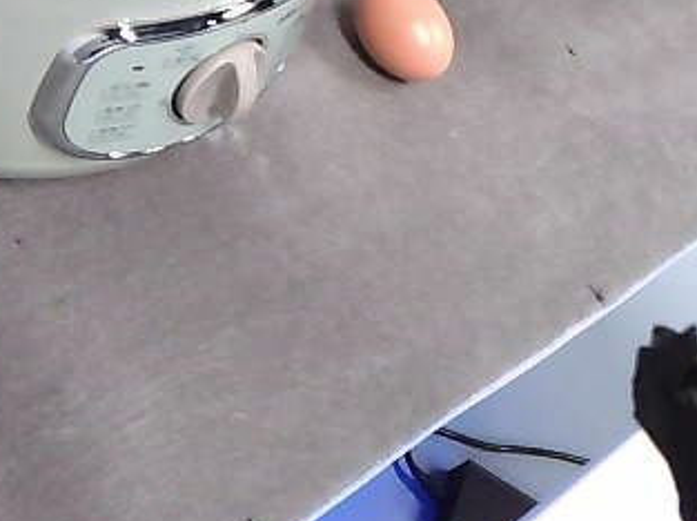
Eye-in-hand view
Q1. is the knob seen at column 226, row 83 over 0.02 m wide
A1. yes

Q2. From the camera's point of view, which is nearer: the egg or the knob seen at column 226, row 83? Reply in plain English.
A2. Between the egg and the knob seen at column 226, row 83, the one more in the foreground is the knob.

